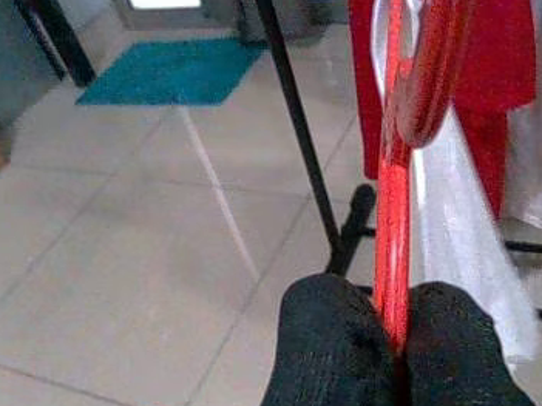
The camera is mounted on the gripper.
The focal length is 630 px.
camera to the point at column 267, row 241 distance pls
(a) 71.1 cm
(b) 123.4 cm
b
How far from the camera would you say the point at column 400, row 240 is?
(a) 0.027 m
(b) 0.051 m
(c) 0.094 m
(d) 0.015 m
c
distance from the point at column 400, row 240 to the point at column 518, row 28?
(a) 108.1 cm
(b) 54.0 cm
b
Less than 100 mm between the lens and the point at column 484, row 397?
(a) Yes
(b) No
a
